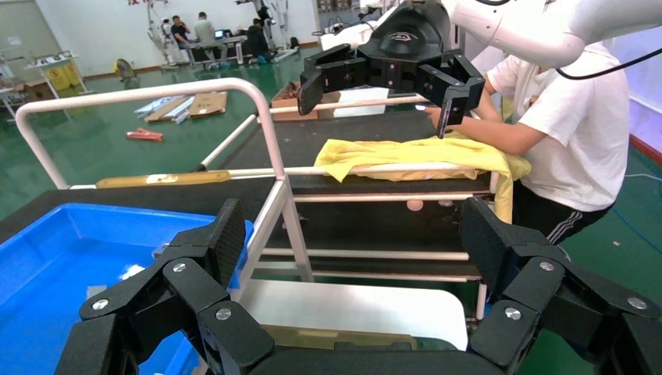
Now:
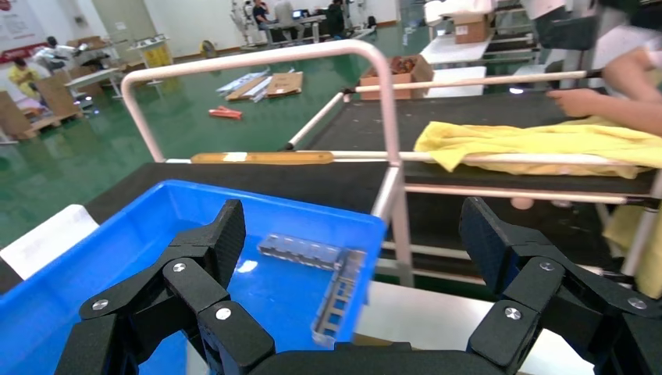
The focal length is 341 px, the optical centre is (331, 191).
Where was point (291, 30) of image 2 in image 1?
[214, 50]
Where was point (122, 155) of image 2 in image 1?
[22, 185]
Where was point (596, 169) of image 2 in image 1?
[451, 173]
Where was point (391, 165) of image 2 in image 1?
[277, 179]
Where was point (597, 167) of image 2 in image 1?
[451, 171]
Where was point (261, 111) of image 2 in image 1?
[186, 131]
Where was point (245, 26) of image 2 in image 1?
[164, 45]
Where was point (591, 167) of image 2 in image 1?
[447, 172]
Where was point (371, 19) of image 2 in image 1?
[293, 40]
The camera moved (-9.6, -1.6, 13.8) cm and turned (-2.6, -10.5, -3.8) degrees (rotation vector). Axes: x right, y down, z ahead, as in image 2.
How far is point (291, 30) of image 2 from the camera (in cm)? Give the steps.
In image 1: (214, 50)
Lens distortion: small
Corrected for the turn = (214, 50) rotated by (2.6, 10.5, 3.8) degrees = (288, 33)
Parallax in x = 288 - 291 = -3 px, too small to triangulate
Depth by eye ≈ 675.4 cm
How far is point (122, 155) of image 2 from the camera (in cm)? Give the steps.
In image 1: (22, 185)
Lens distortion: small
Corrected for the turn = (22, 185) rotated by (2.6, 10.5, 3.8) degrees = (121, 155)
Parallax in x = 121 - 122 = -1 px, too small to triangulate
Depth by eye ≈ 368.6 cm
